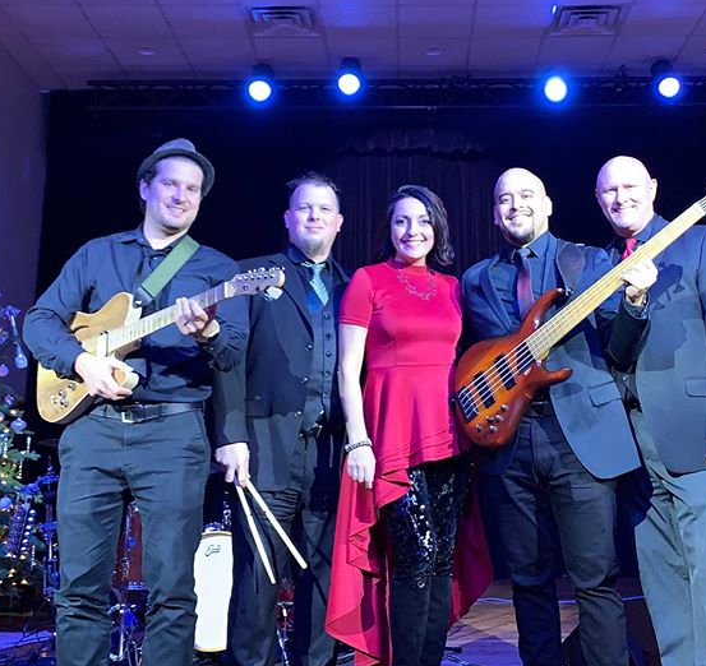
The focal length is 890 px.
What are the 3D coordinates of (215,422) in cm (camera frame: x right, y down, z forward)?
(-42, 28, 273)

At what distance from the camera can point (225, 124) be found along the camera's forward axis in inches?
314

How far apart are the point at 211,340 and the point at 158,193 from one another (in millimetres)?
527

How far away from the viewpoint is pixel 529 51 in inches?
285

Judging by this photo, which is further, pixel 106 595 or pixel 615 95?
pixel 615 95

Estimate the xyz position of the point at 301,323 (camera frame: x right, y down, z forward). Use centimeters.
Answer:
(-17, -3, 288)

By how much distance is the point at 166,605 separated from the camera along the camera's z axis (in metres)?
2.43

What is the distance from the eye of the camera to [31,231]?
7832 mm

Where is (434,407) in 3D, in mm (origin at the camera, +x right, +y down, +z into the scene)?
(244, 223, 2644)

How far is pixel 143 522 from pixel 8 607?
4.41 metres

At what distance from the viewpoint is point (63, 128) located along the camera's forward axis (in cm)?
809

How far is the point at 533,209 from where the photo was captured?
9.00ft

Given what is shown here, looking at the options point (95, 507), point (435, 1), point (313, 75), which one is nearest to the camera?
point (95, 507)

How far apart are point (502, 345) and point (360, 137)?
568 centimetres

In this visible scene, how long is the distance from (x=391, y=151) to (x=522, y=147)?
1187 mm

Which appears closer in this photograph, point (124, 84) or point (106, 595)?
point (106, 595)

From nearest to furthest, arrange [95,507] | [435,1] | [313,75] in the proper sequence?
[95,507] → [435,1] → [313,75]

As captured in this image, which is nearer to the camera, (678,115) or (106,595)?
(106,595)

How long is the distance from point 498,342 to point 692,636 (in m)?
1.02

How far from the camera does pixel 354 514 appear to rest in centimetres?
266

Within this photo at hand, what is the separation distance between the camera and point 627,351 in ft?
8.38

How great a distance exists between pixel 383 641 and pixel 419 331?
3.26 ft

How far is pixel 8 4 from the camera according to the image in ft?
21.2
